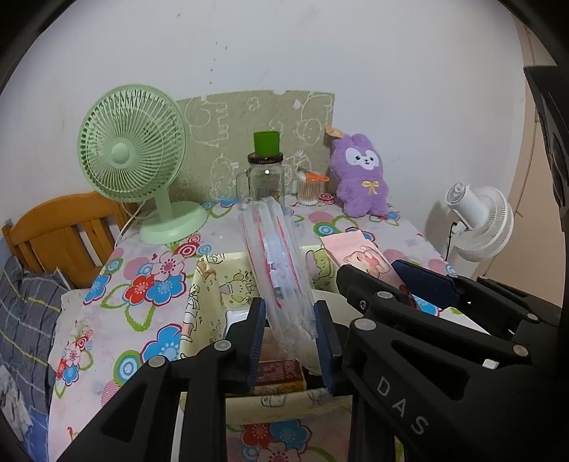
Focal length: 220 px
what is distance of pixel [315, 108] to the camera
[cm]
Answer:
Somewhere near 46.3cm.
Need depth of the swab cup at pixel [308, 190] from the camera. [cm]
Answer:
That's 51.0cm.
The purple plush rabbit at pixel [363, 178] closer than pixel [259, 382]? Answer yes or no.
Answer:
No
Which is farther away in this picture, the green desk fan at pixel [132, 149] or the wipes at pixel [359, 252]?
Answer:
The green desk fan.
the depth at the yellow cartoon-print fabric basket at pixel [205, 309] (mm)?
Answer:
Maybe 191mm.
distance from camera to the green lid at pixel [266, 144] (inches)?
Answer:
I'd say 15.1in.
